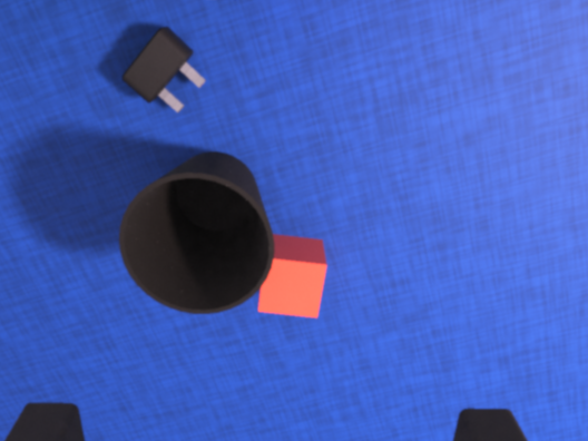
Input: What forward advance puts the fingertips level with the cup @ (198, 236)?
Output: 28.2 centimetres.
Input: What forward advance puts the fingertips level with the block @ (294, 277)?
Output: 25.5 centimetres.
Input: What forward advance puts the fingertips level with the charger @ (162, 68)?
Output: 27.8 centimetres.
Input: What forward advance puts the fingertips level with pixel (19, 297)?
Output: 29.9 centimetres.
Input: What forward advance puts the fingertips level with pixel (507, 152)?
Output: 29.9 centimetres.
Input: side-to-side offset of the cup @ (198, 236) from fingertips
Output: 5.5 centimetres to the left.
